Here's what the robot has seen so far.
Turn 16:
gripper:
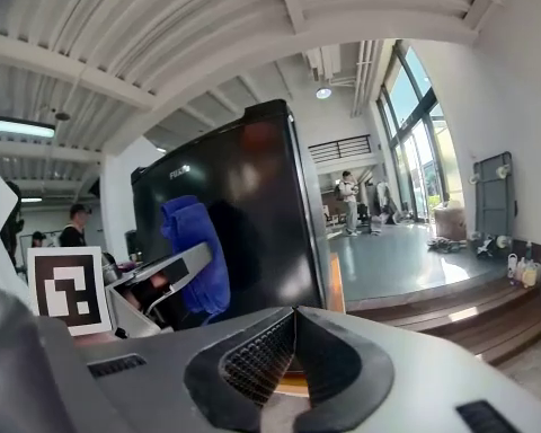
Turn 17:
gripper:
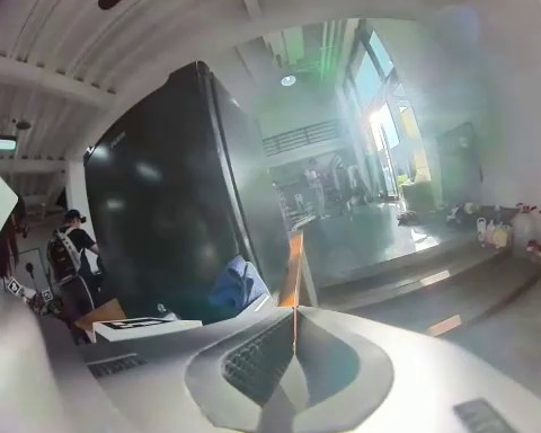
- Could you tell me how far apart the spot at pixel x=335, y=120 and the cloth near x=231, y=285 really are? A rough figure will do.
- 6.8 m.
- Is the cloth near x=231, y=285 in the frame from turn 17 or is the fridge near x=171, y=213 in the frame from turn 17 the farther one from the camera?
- The fridge.
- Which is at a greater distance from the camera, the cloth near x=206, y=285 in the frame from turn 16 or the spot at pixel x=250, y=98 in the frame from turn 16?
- The spot at pixel x=250, y=98 in the frame from turn 16.
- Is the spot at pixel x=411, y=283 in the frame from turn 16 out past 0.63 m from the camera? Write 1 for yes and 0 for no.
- 1
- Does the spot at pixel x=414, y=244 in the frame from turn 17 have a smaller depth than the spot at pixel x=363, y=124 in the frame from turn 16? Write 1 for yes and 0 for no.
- 1
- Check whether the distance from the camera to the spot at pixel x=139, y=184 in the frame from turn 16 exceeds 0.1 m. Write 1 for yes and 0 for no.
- 1
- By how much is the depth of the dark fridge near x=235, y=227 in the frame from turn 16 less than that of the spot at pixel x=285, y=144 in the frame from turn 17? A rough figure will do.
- 5.7 m.
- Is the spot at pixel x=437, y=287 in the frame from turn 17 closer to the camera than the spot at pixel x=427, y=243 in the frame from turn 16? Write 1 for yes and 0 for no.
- 1
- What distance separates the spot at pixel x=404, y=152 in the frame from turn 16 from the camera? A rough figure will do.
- 3.9 m.
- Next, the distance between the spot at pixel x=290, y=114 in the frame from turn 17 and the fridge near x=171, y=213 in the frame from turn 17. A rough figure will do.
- 6.7 m.
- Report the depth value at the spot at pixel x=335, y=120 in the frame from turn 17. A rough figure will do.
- 5.5 m.
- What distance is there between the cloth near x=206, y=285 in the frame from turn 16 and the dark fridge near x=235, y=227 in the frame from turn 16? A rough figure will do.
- 0.1 m.
